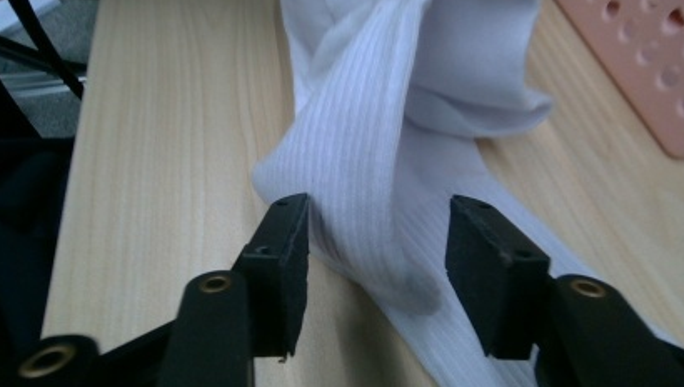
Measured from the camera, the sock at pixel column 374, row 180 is 8.9 cm away.
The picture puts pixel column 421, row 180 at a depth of 15.7 cm.
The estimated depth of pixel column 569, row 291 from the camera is 6.3 cm.
